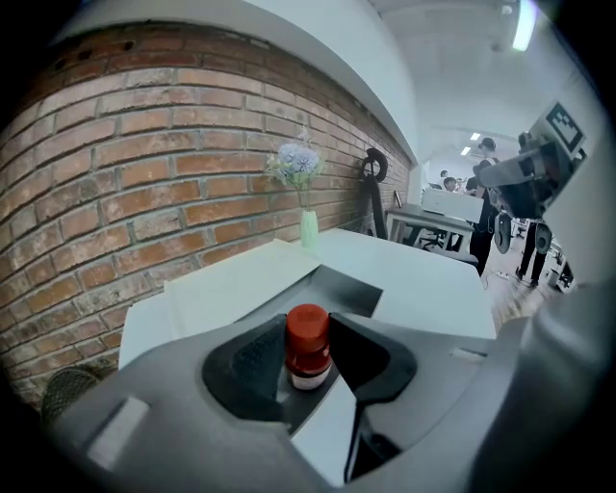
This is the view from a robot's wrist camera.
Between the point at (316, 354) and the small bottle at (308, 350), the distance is 0.010 m.
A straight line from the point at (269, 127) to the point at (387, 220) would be 1.342 m long.
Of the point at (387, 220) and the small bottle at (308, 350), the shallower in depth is the small bottle at (308, 350).
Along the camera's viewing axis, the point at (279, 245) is 0.327 m out.
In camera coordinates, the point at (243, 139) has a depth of 0.315 m.
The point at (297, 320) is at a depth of 0.095 m.
